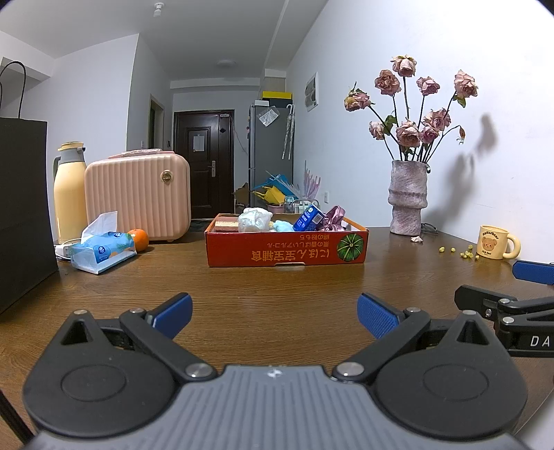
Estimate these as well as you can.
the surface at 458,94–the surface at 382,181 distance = 767 millimetres.
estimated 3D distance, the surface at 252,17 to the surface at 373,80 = 1965 millimetres.
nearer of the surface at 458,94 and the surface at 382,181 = The surface at 458,94.
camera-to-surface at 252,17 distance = 2159 millimetres.
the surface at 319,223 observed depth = 584 millimetres.
